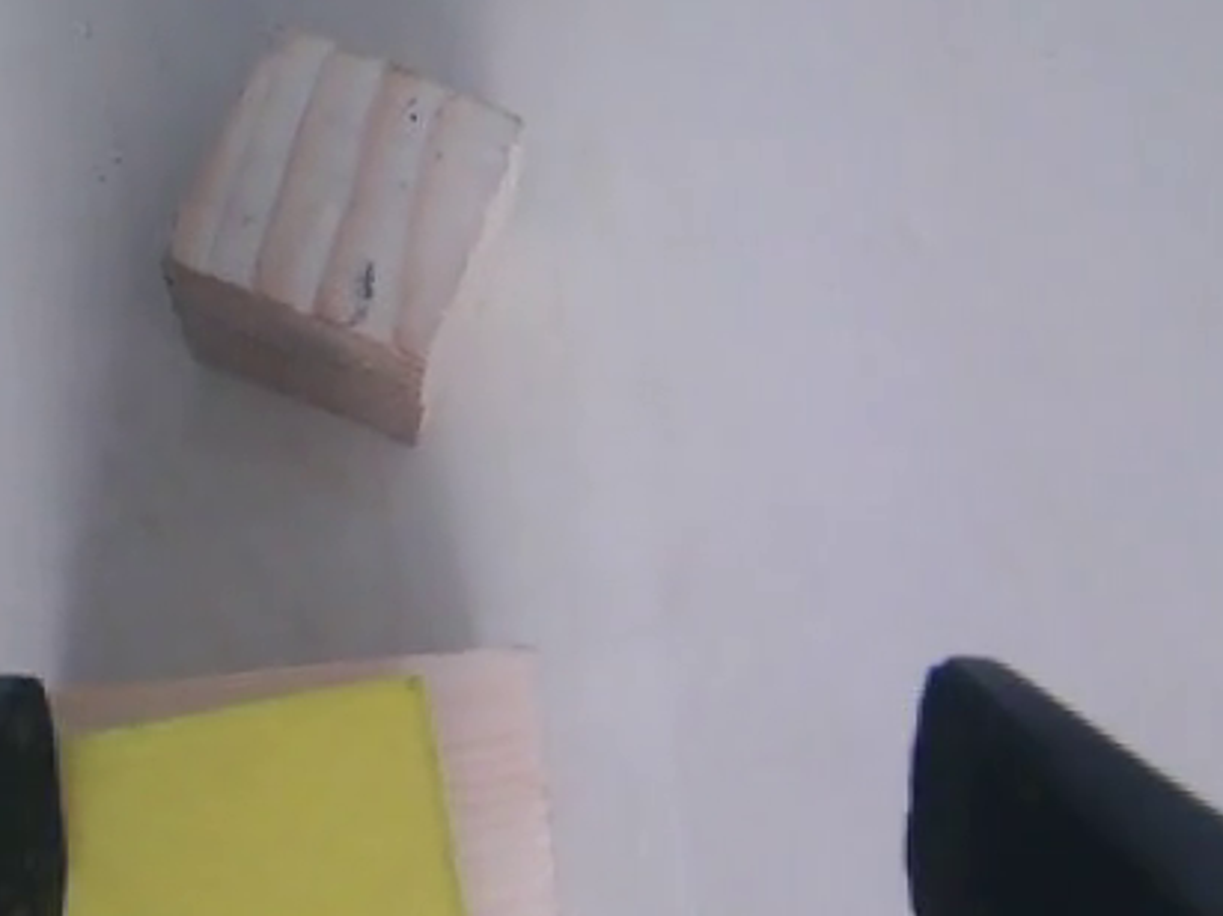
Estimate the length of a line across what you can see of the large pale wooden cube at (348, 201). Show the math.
Real size ≈ 6.6 cm
Endpoints: (276, 388), (400, 69)
Size in pixels = √((400 − 276)² + (388 − 69)²) = 342 px
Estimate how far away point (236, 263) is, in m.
0.251
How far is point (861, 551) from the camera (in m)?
0.287
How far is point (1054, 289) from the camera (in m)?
0.307
